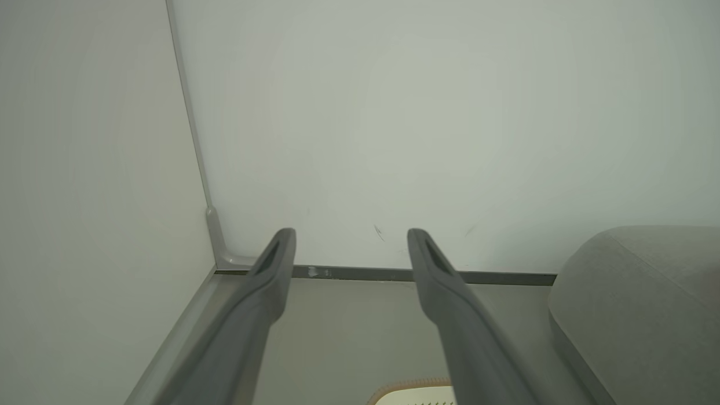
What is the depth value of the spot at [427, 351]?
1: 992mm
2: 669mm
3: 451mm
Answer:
2
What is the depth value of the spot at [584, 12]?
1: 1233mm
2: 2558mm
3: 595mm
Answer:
3
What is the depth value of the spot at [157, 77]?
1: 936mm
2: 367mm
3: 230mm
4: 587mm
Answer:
4
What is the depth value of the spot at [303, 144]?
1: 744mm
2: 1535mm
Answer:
1
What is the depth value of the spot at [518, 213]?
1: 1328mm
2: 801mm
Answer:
2
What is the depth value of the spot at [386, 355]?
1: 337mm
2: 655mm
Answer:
2
